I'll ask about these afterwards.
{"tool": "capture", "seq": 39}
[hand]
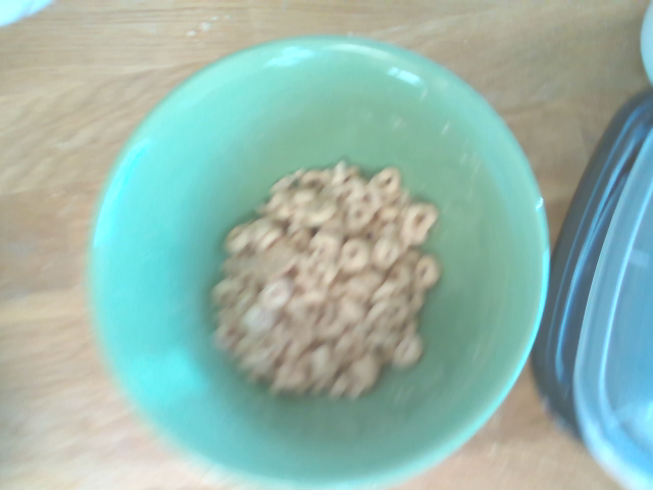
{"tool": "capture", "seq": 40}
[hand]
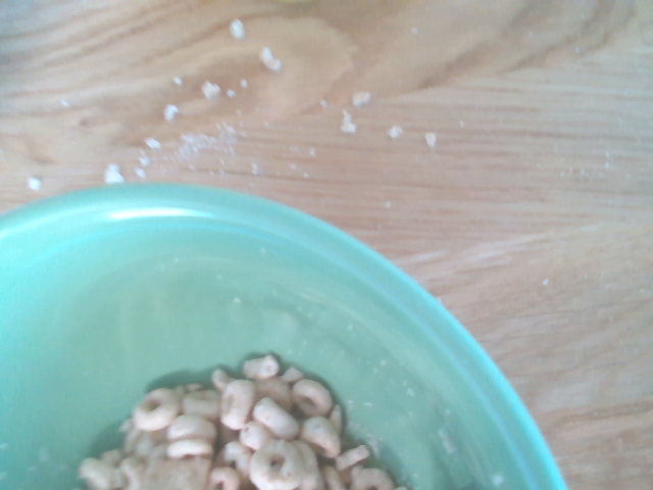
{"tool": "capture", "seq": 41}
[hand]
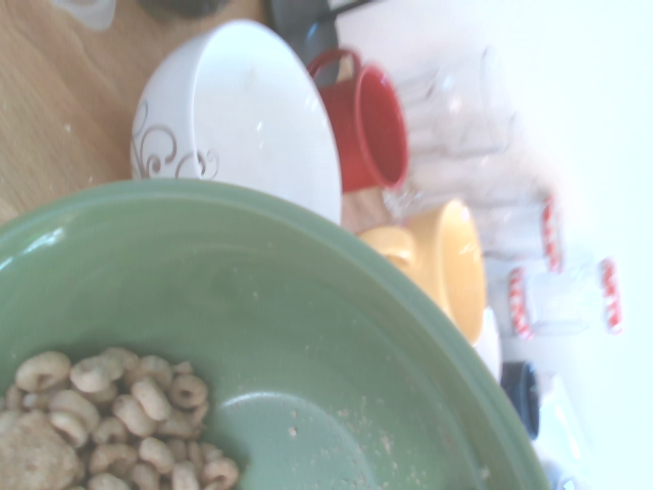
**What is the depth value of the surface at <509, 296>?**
The range from the camera to the surface at <509, 296> is 84.5 centimeters.

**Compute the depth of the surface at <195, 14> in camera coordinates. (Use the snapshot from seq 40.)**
From where the picture was taken, the surface at <195, 14> is about 20.6 centimeters away.

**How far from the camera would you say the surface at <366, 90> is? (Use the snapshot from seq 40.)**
The camera is separated from the surface at <366, 90> by 19.6 centimeters.

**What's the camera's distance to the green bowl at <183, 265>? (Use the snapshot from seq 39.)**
The distance from the camera to the green bowl at <183, 265> comes out to 25.7 centimeters.

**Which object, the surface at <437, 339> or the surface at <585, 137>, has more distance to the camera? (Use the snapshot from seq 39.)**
Of the surface at <437, 339> and the surface at <585, 137>, the more remote from the camera is the surface at <585, 137>.

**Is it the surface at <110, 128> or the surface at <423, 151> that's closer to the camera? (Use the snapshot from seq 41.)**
Between the surface at <110, 128> and the surface at <423, 151>, the lens is nearest to the surface at <110, 128>.

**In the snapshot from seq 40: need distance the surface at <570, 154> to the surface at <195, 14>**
The Euclidean distance from the surface at <570, 154> to the surface at <195, 14> measures 12.7 centimeters.

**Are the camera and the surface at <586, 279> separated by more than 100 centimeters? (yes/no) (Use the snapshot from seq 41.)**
No.

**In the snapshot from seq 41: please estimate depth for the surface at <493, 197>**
The distance from the camera to the surface at <493, 197> is 75.2 centimeters.

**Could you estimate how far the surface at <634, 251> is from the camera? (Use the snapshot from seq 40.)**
The distance from the camera to the surface at <634, 251> is 18.2 centimeters.

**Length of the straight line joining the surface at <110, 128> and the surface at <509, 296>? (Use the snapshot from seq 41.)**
The direct distance between the surface at <110, 128> and the surface at <509, 296> works out to 65.7 centimeters.

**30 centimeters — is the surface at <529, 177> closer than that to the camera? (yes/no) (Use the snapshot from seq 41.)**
No.

